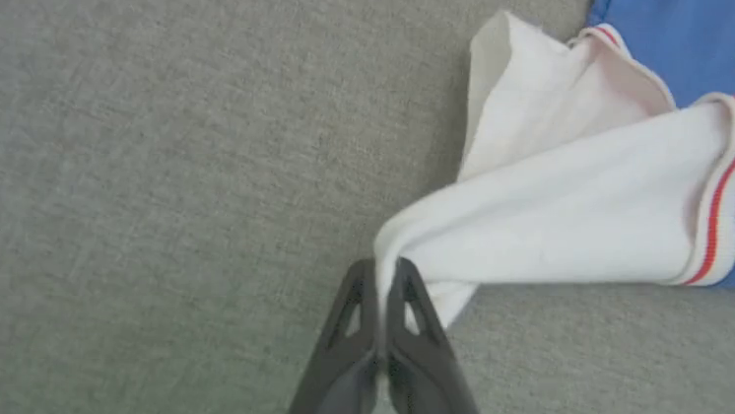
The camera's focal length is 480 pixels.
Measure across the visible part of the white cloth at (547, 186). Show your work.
True span ≈ 7.5 cm
Edges: (465, 147), (692, 257)
Span in pixels = √((692 − 465)² + (257 − 147)²) = 252 px
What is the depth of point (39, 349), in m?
0.108
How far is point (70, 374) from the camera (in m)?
0.109
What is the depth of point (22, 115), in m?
0.119
